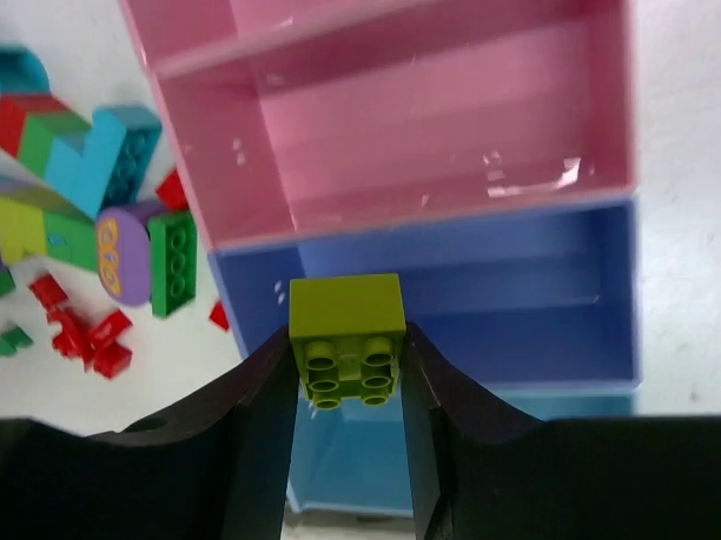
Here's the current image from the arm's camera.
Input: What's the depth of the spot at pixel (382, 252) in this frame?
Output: Approximately 25.8 cm
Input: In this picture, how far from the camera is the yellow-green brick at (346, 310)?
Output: Approximately 12.9 cm
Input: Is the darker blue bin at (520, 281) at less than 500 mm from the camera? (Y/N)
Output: Y
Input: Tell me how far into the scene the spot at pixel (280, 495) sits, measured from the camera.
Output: Approximately 10.8 cm
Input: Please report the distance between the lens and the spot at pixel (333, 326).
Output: Approximately 12.6 cm
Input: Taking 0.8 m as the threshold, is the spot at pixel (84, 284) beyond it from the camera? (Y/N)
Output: N
